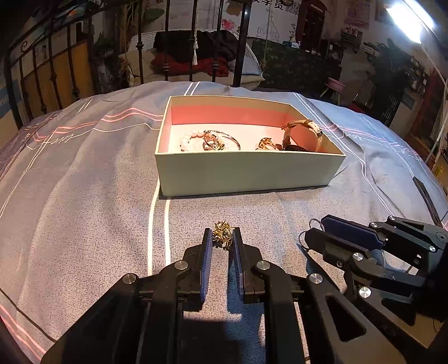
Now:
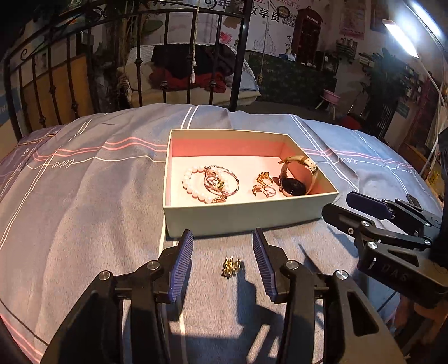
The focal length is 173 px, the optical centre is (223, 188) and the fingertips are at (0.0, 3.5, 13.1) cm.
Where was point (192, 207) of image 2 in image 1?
[187, 153]
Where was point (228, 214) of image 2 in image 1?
[227, 166]
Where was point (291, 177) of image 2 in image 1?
[294, 144]
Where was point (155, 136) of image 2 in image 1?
[155, 107]
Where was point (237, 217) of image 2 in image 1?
[237, 171]
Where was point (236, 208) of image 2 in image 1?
[235, 158]
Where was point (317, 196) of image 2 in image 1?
[324, 154]
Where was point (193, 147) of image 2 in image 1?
[193, 114]
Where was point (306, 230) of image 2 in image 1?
[312, 195]
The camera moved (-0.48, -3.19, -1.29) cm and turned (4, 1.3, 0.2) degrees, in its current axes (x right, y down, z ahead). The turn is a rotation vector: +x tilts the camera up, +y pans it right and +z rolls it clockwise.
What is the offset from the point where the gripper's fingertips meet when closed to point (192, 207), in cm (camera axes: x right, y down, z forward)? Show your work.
In image 1: (187, 153)
Lens distortion: small
Corrected for the turn = (187, 153) rotated by (-4, -1.3, -0.2) degrees = (183, 165)
Disparity in y = 165 − 207 = -42 px
Pixels from centre = 165 − 188 = -23 px
Depth = (focal length × move down − pixels from centre × move ahead) / disparity = (173 × (-3.19) − (-23) × (-1.29)) / (-42) = (-551.87 − 29.67) / (-42) = -581.54 / (-42) = 13.8 cm
Right of the camera = (x − centre x) × depth / focal length = (192 − 223) × 13.8 / 173 = -2.5 cm
Down from the camera = (y − centre y) × depth / focal length = (207 − 188) × 13.8 / 173 = 1.5 cm
Offset = (right, down, depth) − fingertips = (-2.5, 1.5, 13.8) − (0.0, 3.5, 13.1) = (-2.5, -2.0, 0.7) cm
Is that point where the fingertips would close? maybe
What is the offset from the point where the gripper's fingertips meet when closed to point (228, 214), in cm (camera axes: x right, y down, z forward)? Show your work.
In image 1: (227, 166)
Lens distortion: small
Corrected for the turn = (227, 166) rotated by (-4, -1.3, -0.2) degrees = (223, 178)
Disparity in y = 178 − 214 = -36 px
Pixels from centre = 178 − 188 = -10 px
Depth = (focal length × move down − pixels from centre × move ahead) / disparity = (173 × (-3.19) − (-10) × (-1.29)) / (-36) = (-551.87 − 12.9) / (-36) = -564.77 / (-36) = 15.7 cm
Right of the camera = (x − centre x) × depth / focal length = (228 − 223) × 15.7 / 173 = 0.5 cm
Down from the camera = (y − centre y) × depth / focal length = (214 − 188) × 15.7 / 173 = 2.4 cm
Offset = (right, down, depth) − fingertips = (0.5, 2.4, 15.7) − (0.0, 3.5, 13.1) = (0.5, -1.1, 2.6) cm
Is that point where the fingertips would close? no
